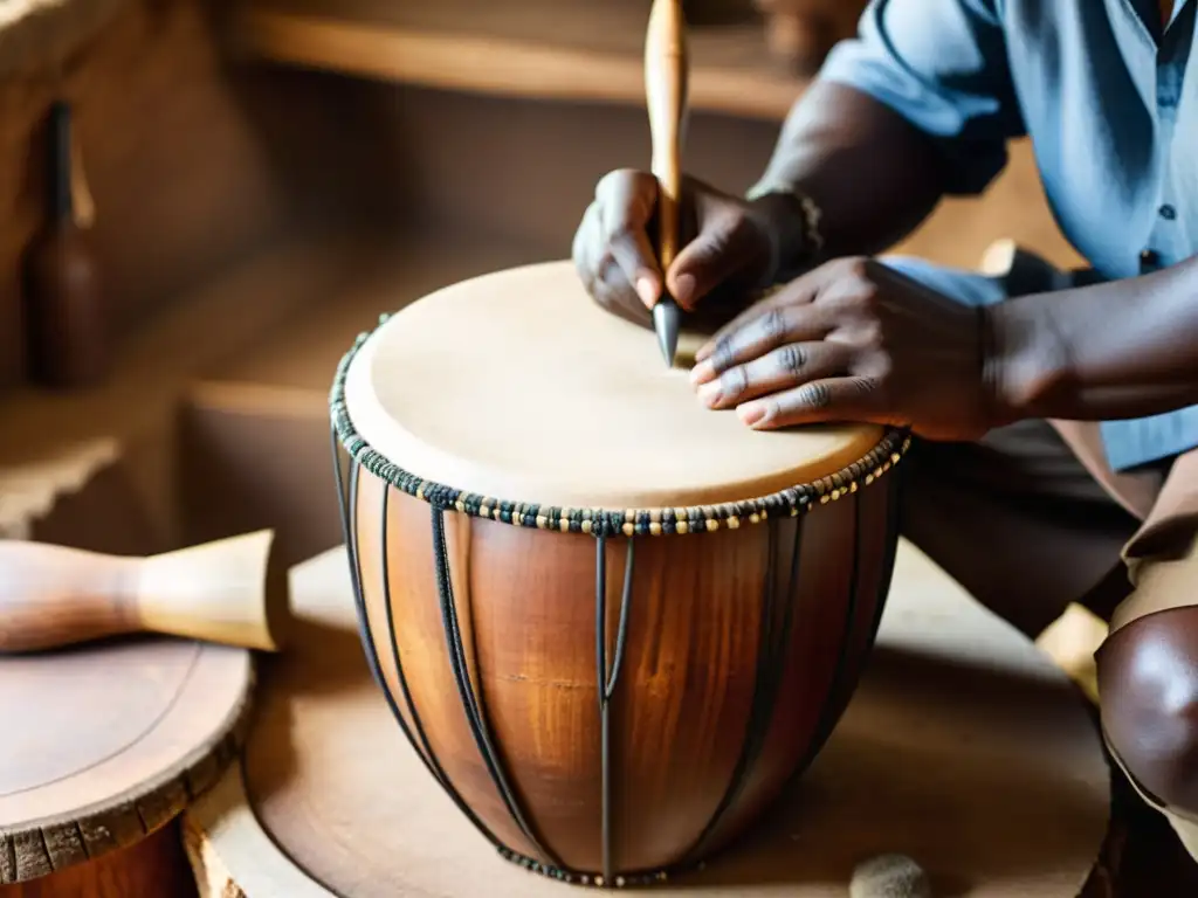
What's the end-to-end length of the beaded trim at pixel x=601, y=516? 0.30 m
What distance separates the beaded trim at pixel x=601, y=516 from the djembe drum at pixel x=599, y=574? 0.04 m
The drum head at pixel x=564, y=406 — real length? 0.30 m
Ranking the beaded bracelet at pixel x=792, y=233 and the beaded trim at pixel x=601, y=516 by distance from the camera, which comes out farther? the beaded bracelet
